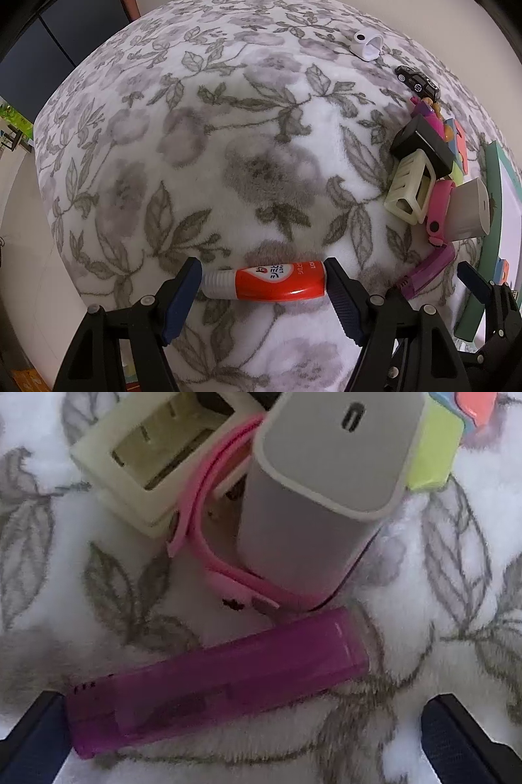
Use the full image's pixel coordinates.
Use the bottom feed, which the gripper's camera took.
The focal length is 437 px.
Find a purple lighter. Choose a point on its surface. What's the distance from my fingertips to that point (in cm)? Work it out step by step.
Where the fingertips would meet: at (247, 690), depth ~ 12.9 cm
Purple lighter: at (218, 679), depth ~ 10.5 cm
Forward = object depth - fingertip depth = 10.5 - 12.9 = -2.4 cm
Right of the fingertips ~ -0.7 cm
Down from the fingertips ~ -1.0 cm
Straight-line distance = sqrt(forward**2 + right**2 + down**2) = sqrt((-2.4)**2 + (-0.7)**2 + (-1.0)**2) = 2.7 cm
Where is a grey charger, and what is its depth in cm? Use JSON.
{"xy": [324, 466], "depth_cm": 7.1}
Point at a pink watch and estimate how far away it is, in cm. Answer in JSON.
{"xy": [228, 566], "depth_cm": 10.4}
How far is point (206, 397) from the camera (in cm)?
12.7
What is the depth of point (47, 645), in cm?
11.9
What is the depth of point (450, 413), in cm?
13.2
